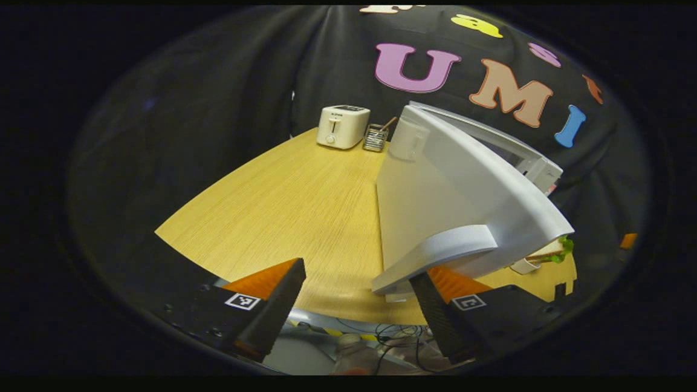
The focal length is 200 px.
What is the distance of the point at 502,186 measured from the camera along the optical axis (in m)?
0.08

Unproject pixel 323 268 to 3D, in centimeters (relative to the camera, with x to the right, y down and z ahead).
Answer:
(-3.7, 11.8, 25.9)

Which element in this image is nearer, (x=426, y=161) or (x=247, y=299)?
(x=247, y=299)

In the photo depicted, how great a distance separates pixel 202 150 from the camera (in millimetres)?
471

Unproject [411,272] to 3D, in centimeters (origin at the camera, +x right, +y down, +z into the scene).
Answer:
(4.4, 6.1, 12.0)

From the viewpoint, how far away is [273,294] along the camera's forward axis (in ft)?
0.29

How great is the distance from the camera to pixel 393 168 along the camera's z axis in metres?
0.33

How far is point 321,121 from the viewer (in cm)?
57.7

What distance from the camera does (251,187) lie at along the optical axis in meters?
0.38

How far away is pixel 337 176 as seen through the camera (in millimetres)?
474

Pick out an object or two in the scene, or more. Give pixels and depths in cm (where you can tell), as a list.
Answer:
- small wire holder (375,137)
- toaster (342,127): 56.3 cm

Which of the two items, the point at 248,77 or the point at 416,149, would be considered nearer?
the point at 416,149

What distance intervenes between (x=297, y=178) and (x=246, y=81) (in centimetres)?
46.0

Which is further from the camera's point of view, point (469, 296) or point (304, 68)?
point (304, 68)

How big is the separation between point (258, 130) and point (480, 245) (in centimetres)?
78.8

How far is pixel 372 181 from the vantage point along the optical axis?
0.48m

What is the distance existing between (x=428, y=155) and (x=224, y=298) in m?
0.22

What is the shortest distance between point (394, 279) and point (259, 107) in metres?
0.75
